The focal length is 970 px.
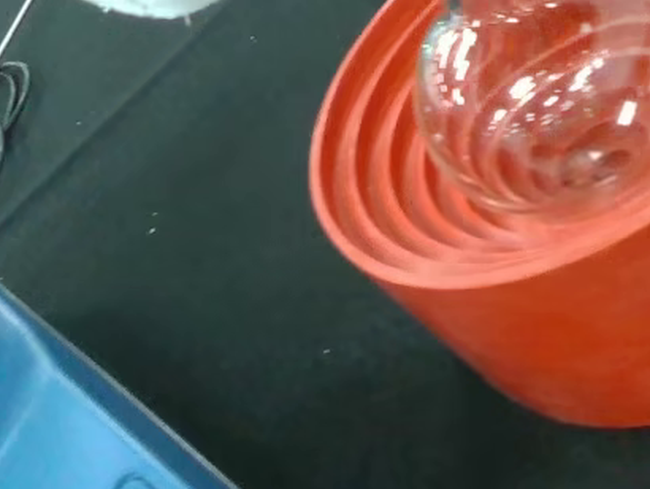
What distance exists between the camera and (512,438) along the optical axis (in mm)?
185

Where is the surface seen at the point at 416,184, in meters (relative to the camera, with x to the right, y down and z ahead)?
(0.017, -0.011, 0.178)

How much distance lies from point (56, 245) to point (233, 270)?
98 mm

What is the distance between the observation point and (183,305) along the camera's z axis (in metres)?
0.273

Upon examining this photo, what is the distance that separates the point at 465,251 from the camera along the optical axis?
0.161 meters

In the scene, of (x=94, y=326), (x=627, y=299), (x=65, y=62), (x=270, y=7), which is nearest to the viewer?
(x=627, y=299)

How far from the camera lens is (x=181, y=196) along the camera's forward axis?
0.306m

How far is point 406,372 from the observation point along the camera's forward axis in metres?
0.210

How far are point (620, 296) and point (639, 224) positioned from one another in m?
0.013

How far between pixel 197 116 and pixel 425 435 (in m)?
0.168

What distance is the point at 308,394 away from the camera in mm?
224

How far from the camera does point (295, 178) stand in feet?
0.898

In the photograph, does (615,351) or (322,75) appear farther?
(322,75)

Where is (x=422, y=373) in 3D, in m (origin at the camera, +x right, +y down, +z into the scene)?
(0.021, 0.027, 0.207)

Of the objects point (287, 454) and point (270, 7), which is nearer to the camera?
point (287, 454)

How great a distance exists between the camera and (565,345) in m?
0.151

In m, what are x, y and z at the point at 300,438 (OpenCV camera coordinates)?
(-0.005, 0.043, 0.218)

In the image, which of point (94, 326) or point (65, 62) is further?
point (65, 62)

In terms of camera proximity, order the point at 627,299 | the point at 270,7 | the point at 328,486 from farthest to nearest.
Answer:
the point at 270,7 > the point at 328,486 > the point at 627,299

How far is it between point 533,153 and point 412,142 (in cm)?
3.3

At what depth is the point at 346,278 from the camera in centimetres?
23.8

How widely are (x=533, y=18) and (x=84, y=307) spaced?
7.53 inches

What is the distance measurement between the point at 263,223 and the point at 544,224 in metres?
0.126
